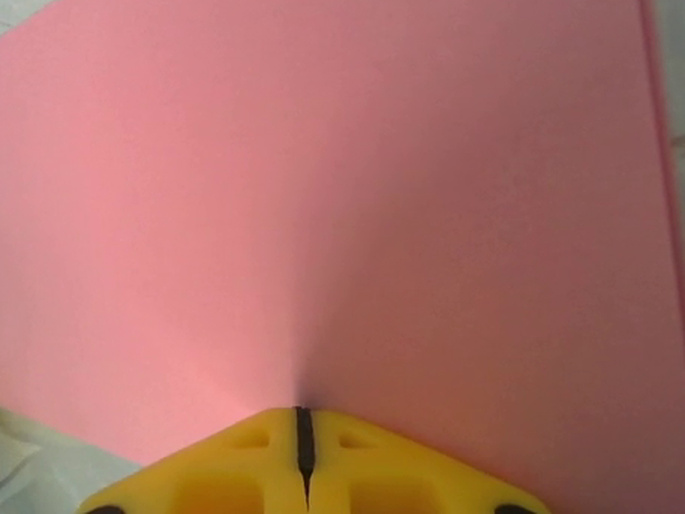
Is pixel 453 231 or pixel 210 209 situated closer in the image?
pixel 453 231

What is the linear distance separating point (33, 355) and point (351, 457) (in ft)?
0.386

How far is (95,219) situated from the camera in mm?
110

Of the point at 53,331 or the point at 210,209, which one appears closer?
the point at 210,209

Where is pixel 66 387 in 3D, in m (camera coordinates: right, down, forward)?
(-0.072, 0.034, 0.151)

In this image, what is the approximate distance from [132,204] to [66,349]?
0.200 feet

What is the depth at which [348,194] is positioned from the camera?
7.1cm

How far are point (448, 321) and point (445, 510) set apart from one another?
20 mm

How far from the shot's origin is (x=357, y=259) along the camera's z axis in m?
0.075

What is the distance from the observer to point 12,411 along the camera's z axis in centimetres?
18.6

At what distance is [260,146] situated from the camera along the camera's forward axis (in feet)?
0.252

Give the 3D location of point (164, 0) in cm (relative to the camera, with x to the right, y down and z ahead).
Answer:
(-2.4, -3.5, 7.6)

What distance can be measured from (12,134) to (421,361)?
0.096 metres

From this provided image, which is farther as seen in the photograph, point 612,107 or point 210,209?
point 210,209

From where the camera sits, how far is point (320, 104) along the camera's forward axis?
0.224 feet

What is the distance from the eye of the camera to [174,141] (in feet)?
0.284

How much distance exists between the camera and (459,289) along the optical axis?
2.66 inches

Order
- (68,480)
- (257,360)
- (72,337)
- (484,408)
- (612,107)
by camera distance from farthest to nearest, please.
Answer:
(68,480)
(72,337)
(257,360)
(484,408)
(612,107)

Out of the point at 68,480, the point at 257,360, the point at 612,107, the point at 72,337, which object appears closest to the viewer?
the point at 612,107

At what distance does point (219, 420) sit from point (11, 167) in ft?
0.231

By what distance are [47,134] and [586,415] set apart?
10.1 cm

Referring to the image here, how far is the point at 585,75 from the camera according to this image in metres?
0.051

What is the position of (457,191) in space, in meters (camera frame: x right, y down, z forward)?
(0.012, -0.007, 0.062)
